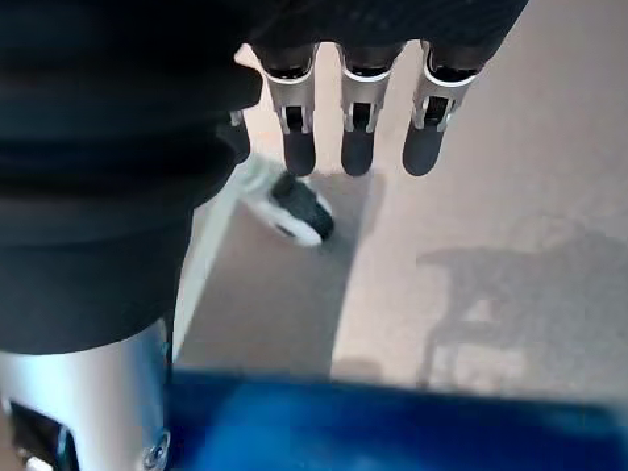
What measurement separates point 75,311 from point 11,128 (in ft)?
0.212

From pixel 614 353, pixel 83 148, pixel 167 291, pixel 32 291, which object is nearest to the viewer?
pixel 83 148

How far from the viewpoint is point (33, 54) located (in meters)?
0.077

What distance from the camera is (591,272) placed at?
0.493 meters

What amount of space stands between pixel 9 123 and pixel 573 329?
21.30 inches

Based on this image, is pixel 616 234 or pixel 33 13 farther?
pixel 616 234

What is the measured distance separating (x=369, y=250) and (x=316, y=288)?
0.095 metres

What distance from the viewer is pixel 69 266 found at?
0.114m

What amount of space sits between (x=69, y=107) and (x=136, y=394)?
0.389 ft

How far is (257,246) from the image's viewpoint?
68.5 cm

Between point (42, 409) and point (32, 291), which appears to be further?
point (42, 409)

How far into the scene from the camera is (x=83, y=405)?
151mm

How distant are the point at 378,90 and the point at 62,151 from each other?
9.1cm

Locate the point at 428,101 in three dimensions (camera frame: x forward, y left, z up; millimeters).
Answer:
(131, -35, 41)

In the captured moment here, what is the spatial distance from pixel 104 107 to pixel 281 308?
0.544 m

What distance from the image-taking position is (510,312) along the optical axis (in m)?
0.501

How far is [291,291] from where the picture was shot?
0.621 m

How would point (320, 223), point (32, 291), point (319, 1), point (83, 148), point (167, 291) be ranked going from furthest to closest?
point (320, 223)
point (167, 291)
point (32, 291)
point (83, 148)
point (319, 1)

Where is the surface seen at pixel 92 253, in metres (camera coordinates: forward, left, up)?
(0.113, 0.060, -0.005)

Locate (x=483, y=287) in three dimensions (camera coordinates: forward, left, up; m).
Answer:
(0.524, -0.214, -0.066)

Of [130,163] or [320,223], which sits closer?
[130,163]

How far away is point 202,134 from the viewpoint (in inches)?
4.28

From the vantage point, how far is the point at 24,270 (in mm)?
112
